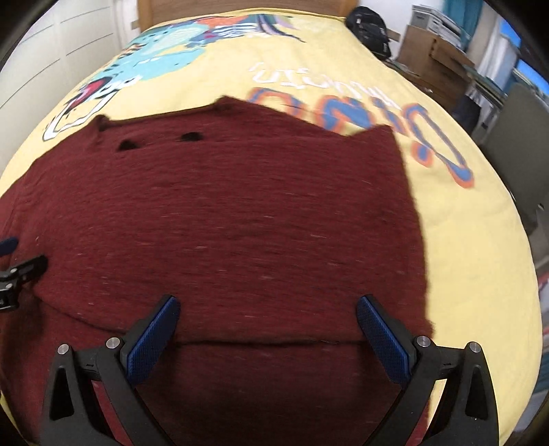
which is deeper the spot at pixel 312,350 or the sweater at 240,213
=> The sweater at 240,213.
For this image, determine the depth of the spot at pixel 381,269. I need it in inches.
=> Approximately 4.1 in.
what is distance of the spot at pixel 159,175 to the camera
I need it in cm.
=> Approximately 14.4 cm.
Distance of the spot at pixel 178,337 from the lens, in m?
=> Approximately 0.094 m.
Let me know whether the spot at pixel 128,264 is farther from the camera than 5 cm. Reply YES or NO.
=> YES.
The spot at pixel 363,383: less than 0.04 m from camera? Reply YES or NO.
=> NO.
